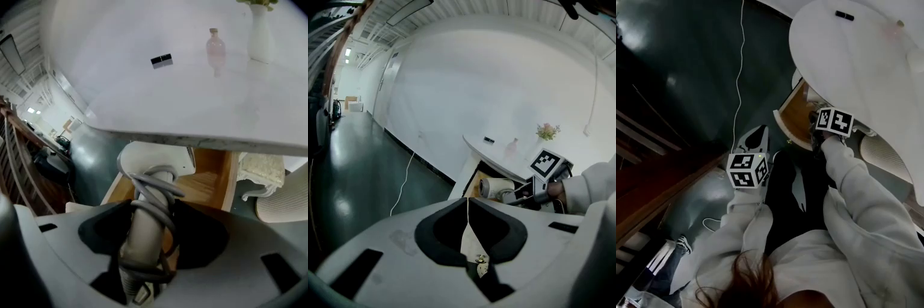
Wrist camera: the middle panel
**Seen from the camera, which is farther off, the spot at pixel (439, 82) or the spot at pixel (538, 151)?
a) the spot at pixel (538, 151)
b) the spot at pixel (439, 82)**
b

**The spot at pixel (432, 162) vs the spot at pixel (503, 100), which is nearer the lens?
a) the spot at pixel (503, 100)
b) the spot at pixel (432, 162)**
a

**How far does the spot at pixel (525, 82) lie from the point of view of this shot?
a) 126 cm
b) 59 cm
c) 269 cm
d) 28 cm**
b

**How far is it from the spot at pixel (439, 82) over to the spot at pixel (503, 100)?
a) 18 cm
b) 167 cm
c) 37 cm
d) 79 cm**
d

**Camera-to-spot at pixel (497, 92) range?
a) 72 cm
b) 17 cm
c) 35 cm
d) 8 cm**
a

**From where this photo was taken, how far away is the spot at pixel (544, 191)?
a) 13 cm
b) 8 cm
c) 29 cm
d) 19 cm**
a

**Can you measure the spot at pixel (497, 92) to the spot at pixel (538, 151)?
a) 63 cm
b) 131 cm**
a

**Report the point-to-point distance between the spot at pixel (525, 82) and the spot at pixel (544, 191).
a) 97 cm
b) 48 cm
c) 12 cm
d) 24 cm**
a

